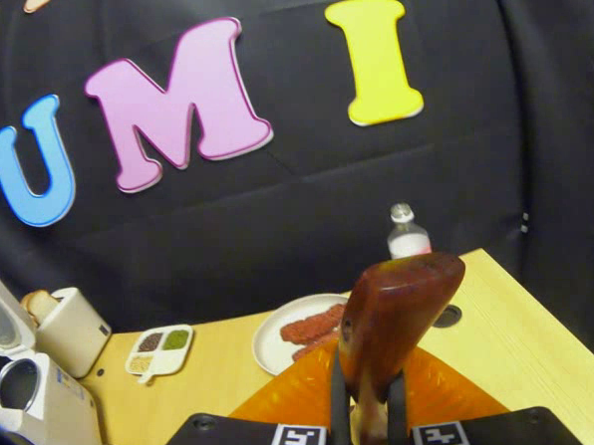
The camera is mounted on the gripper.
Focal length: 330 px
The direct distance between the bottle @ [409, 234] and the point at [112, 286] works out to 698mm.
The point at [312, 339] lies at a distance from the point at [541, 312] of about 362mm.
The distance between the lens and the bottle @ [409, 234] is 432mm.
